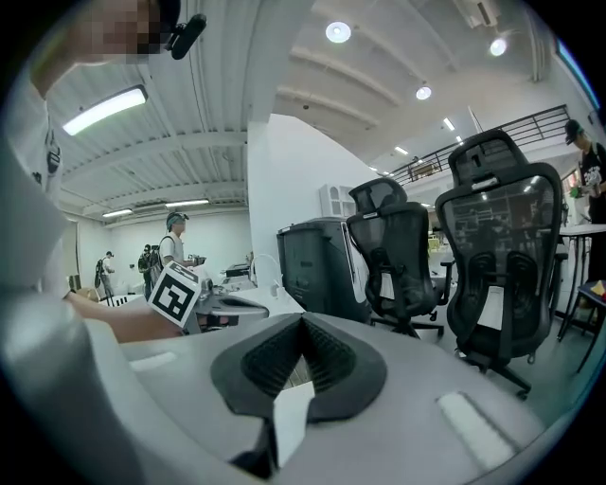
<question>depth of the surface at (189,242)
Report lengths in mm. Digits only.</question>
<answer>3529</answer>
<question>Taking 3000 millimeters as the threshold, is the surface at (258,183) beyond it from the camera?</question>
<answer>No</answer>
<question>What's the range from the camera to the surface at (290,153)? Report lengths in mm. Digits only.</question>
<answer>2314</answer>
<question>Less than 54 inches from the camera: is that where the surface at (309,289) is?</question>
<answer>Yes</answer>
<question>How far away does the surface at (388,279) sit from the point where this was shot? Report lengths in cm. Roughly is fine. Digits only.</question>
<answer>73</answer>
